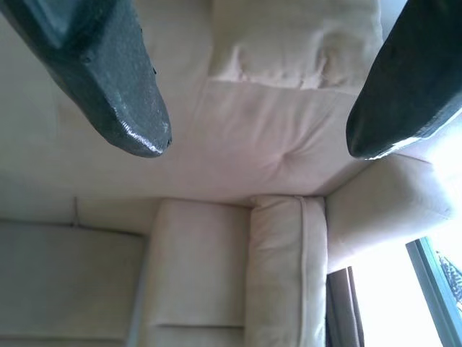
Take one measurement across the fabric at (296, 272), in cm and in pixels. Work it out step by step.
Real span ~ 26.4 cm
Opposite edges: (247, 271), (325, 273)
Span in the image = sqrt((325 - 247)**2 + (273 - 271)**2) = 78 px
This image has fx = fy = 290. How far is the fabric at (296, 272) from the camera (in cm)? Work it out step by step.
Distance = focal length * real span / span in the image = 290 * 26.4 / 78 = 98.2 cm
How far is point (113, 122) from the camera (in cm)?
6.7
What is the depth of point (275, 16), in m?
0.381
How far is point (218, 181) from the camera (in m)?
0.898
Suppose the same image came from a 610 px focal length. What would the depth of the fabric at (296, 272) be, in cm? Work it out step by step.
Distance = focal length * real span / span in the image = 610 * 26.4 / 78 = 206.5 cm
